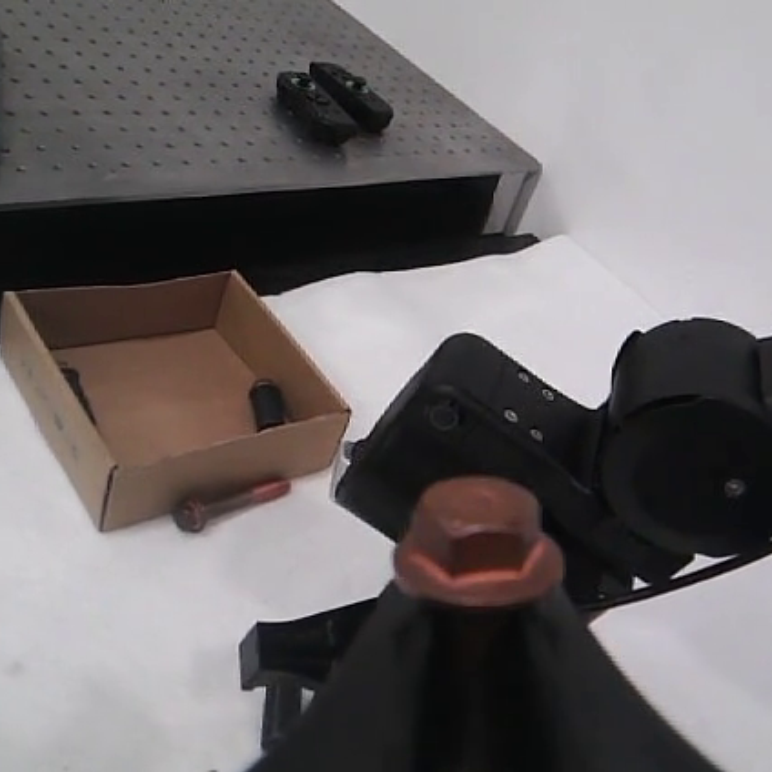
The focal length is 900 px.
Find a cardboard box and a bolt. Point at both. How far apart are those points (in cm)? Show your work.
Cardboard box: pixel (170, 355), depth ~ 60.1 cm
Bolt: pixel (195, 514), depth ~ 49.1 cm
Offset across the image ~ 10.4 cm
Depth offset = 60.1 - 49.1 = 11.0 cm
Total distance = sqrt(offset across the image**2 + depth offset**2) = sqrt(10.4**2 + 11.0**2) = 15.1 cm
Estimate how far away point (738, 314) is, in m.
0.837
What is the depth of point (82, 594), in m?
0.448
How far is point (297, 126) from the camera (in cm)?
81.3
